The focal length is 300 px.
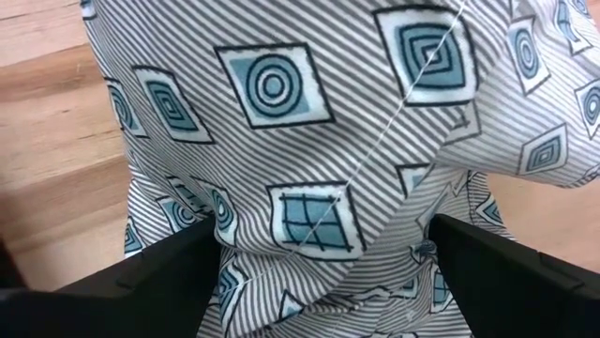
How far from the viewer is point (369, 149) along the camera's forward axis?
0.061m

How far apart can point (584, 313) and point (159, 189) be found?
0.355 feet

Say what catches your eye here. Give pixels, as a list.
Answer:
- striped patterned cloth (309, 141)

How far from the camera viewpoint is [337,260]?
0.227 feet

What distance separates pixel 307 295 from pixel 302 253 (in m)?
0.012

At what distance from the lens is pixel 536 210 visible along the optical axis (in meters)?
0.153

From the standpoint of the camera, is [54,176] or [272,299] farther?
[54,176]

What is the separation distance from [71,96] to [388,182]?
12.8cm

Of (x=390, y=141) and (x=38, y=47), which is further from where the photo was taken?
(x=38, y=47)

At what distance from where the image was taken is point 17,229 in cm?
12.5

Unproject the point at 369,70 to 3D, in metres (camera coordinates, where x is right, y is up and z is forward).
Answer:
(0.012, 0.018, 0.055)

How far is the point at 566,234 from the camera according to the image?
0.157 metres

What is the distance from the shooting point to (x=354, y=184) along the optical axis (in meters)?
0.063

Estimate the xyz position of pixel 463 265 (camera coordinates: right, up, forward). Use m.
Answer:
(0.047, -0.027, 0.088)

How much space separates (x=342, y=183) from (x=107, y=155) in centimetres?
10.9

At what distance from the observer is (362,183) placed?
6.3cm

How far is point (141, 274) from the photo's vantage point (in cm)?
6.3

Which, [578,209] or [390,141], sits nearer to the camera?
[390,141]
